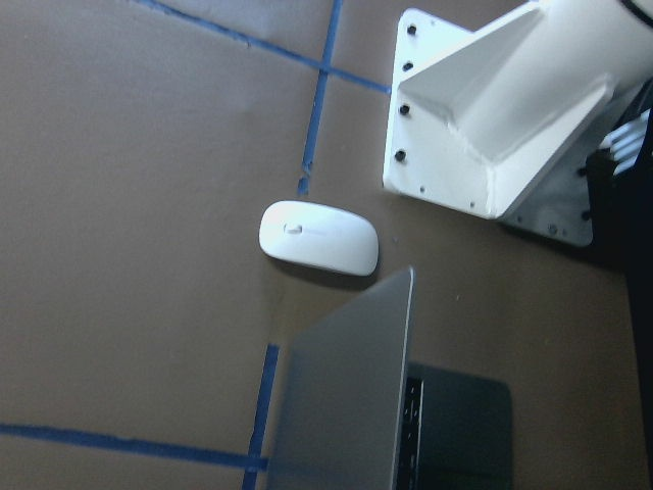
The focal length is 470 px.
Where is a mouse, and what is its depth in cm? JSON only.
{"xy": [307, 234], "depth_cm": 41.1}
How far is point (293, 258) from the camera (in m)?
0.403
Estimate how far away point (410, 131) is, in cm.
49.0
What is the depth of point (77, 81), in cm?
41.3
